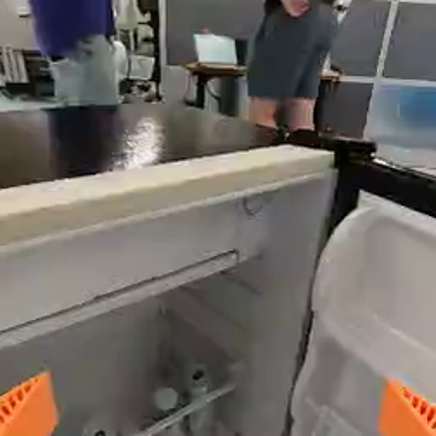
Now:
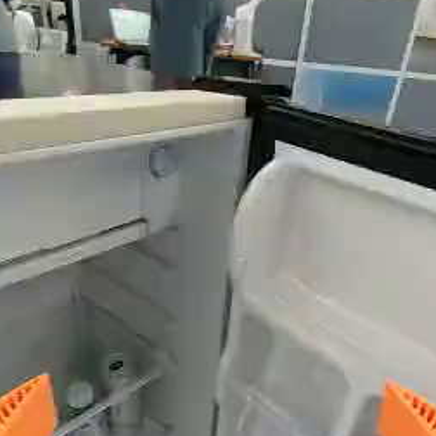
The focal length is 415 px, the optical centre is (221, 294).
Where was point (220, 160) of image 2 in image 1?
[307, 202]
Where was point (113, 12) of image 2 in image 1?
[197, 37]
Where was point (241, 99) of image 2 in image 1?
[330, 154]
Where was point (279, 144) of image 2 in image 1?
[362, 193]
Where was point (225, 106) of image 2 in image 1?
[316, 160]
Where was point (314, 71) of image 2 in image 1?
[392, 87]
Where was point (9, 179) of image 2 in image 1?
[138, 222]
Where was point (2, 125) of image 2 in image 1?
[150, 192]
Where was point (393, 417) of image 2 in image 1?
moved
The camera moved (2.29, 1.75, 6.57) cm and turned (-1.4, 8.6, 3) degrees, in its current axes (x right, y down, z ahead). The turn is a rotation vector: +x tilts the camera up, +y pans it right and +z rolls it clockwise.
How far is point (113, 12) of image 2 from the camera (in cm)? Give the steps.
Match in image 1: (197, 37)
Lens distortion: small
With the camera's turn undone = (197, 37) rotated by (1.4, -8.6, -3) degrees = (118, 20)
Disparity in y = 20 - 12 = 8 px, too small to triangulate
Depth ≈ 264.1 cm
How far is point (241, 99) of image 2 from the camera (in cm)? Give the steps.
Match in image 1: (330, 154)
Lens distortion: small
With the camera's turn undone = (330, 154) rotated by (1.4, -8.6, -3) degrees = (259, 143)
Disparity in y = 143 - 99 = 44 px
Pixels from centre = 143 - 294 = -151 px
Depth = (focal length · move down - pixels from centre · move ahead) / disparity = (415 · 1.75 - (-151) · 6.57) / 44 = (726.25 - (-992.07)) / 44 = 1718.32 / 44 = 39.1 cm
